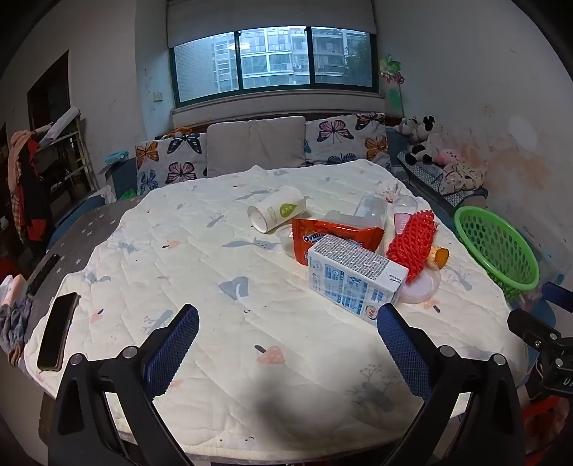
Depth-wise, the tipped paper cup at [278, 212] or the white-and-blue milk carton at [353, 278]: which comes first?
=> The white-and-blue milk carton
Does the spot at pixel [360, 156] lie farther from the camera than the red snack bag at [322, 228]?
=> Yes
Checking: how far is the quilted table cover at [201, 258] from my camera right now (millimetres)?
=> 347 mm
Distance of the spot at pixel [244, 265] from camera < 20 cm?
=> No
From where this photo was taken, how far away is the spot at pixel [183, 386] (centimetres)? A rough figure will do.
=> 18 cm
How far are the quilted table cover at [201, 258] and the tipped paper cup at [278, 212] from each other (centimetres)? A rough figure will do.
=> 15 cm
